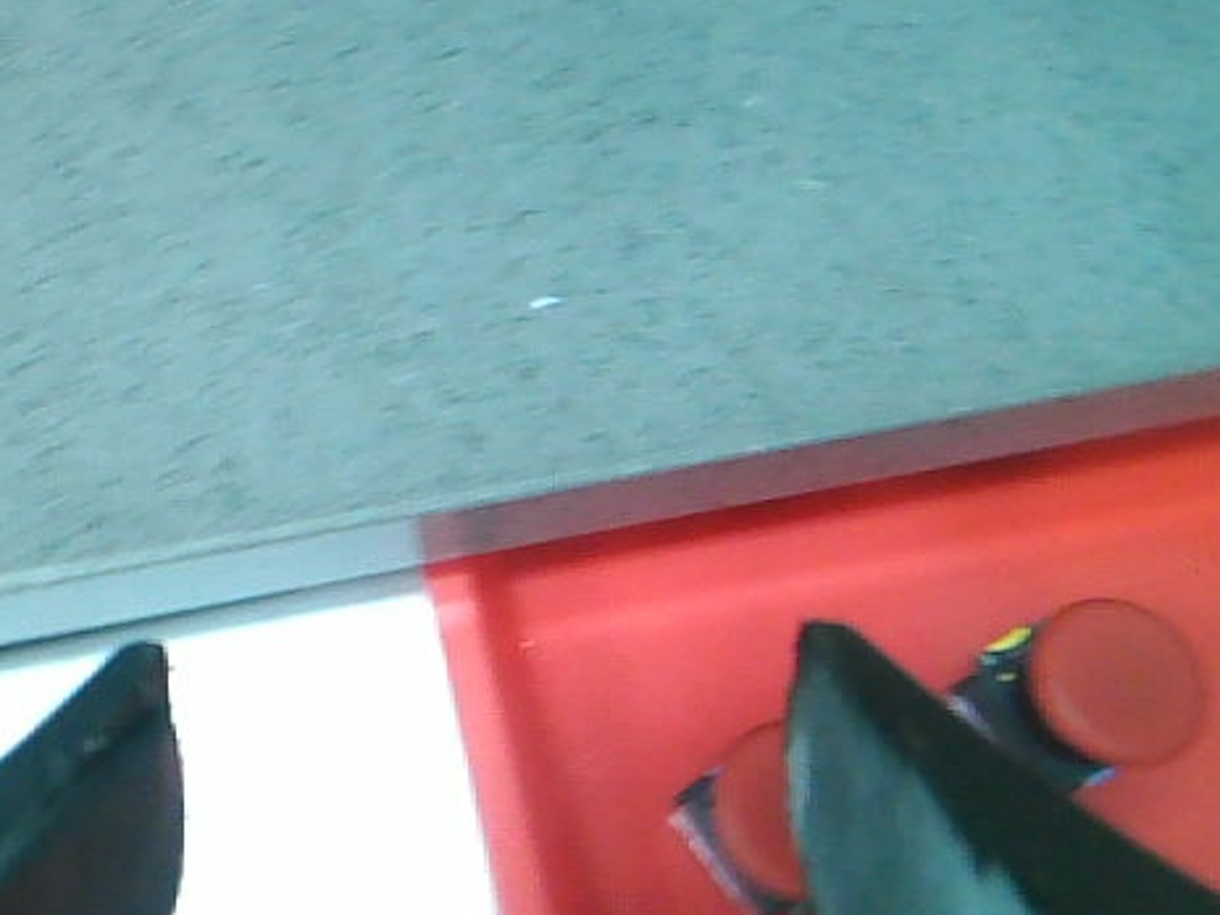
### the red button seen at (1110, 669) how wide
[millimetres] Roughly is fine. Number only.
38

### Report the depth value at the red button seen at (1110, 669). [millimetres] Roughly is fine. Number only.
299

